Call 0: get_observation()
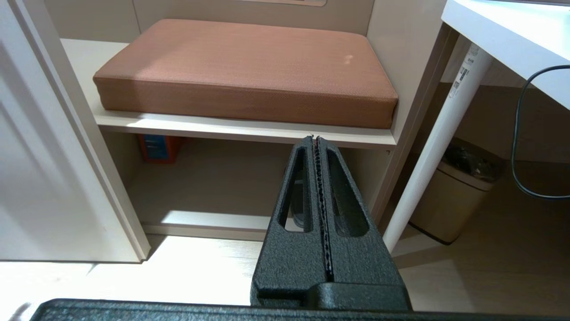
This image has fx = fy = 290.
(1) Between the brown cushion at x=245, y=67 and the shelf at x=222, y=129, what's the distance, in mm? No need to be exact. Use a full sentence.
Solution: Between the brown cushion at x=245, y=67 and the shelf at x=222, y=129, the distance is 161 millimetres.
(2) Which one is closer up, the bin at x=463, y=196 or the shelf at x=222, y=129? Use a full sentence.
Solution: Of the shelf at x=222, y=129 and the bin at x=463, y=196, the one nearer the lens is the shelf.
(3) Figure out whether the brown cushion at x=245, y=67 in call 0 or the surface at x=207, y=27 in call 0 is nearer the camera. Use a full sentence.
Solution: The surface at x=207, y=27 in call 0 and the brown cushion at x=245, y=67 in call 0 differ in depth, and the closer of them is the brown cushion at x=245, y=67 in call 0.
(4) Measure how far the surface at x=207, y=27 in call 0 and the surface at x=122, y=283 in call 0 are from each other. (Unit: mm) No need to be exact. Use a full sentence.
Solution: A straight line from the surface at x=207, y=27 in call 0 to the surface at x=122, y=283 in call 0 would be 780 millimetres long.
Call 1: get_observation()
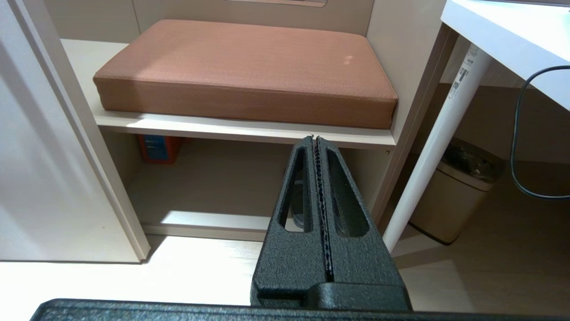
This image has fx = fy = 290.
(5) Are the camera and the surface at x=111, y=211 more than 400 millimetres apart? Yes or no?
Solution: Yes
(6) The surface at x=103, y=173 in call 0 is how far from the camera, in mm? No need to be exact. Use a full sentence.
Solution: The camera's distance to the surface at x=103, y=173 in call 0 comes out to 617 millimetres.
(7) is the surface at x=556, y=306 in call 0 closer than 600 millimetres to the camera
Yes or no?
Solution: No
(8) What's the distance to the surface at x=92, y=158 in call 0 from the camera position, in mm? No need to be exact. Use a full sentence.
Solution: Judging by eye, the surface at x=92, y=158 in call 0 is 587 millimetres from the camera.
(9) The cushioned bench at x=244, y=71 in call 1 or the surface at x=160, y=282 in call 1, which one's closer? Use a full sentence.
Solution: Checking the surface at x=160, y=282 in call 1 against the cushioned bench at x=244, y=71 in call 1, the one with less depth is the cushioned bench at x=244, y=71 in call 1.
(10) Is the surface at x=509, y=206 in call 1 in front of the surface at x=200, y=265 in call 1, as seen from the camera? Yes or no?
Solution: No
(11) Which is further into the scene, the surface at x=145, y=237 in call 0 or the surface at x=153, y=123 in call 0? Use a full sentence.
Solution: Between the surface at x=145, y=237 in call 0 and the surface at x=153, y=123 in call 0, the greater distance from the camera belongs to the surface at x=145, y=237 in call 0.
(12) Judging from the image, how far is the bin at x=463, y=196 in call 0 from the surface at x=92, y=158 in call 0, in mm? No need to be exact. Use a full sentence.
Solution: The actual distance between the bin at x=463, y=196 in call 0 and the surface at x=92, y=158 in call 0 is close to 933 millimetres.
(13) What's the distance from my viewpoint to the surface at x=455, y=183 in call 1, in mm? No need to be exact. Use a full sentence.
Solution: The surface at x=455, y=183 in call 1 lies at roughly 808 millimetres from the camera.
